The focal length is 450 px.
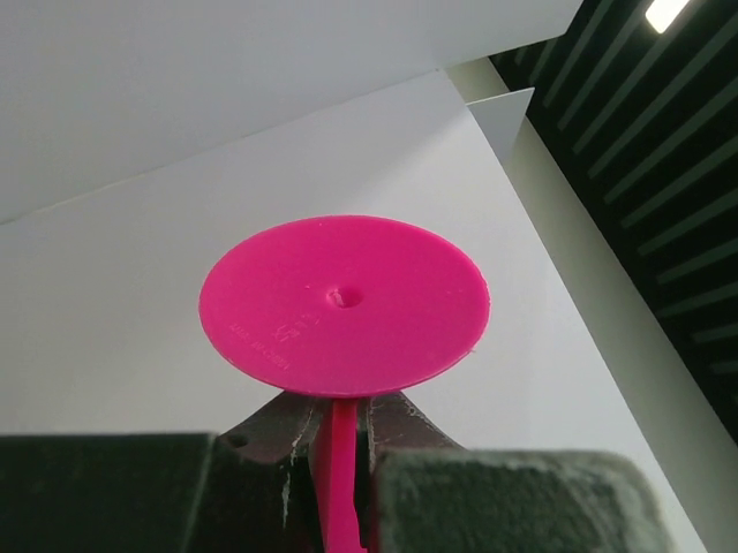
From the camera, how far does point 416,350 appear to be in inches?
4.07

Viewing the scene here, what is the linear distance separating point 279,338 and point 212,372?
2.058ft

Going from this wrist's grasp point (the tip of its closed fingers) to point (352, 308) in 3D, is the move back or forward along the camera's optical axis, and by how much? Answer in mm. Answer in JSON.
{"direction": "back", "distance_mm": 35}

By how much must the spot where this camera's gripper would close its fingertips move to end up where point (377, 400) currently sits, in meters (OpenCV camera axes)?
(0.009, 0.001, -0.052)

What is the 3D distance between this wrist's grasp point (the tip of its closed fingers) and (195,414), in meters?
0.592

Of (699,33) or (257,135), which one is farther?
(699,33)

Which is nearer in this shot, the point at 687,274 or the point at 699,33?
the point at 699,33

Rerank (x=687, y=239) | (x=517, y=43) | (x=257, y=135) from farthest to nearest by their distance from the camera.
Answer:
(x=687, y=239), (x=517, y=43), (x=257, y=135)

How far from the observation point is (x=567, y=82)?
2088mm

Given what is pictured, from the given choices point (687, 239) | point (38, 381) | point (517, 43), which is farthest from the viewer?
point (687, 239)

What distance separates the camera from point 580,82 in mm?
2026

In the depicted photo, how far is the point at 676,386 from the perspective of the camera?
196.2 centimetres

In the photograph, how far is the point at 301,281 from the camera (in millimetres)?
119

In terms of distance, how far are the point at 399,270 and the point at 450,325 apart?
0.024m

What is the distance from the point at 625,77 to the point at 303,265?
213.9 cm

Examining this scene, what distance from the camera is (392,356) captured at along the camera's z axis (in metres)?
0.102

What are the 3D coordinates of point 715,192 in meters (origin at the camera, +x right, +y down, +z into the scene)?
(1.260, -0.324, 1.638)

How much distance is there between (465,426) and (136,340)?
51.9cm

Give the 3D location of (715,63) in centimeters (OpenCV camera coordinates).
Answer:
(113.4, -72.1, 147.7)

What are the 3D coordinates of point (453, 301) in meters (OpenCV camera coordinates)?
(0.020, 0.005, 0.115)

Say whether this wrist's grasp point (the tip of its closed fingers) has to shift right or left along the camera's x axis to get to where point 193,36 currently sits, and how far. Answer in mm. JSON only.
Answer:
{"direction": "left", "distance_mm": 234}

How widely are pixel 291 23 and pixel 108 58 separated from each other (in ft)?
0.806

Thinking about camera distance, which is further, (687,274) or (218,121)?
(687,274)

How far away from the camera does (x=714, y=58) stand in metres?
1.475

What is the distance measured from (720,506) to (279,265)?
7.873 ft

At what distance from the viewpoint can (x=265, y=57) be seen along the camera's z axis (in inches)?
26.29

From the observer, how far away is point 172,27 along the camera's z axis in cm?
56.9
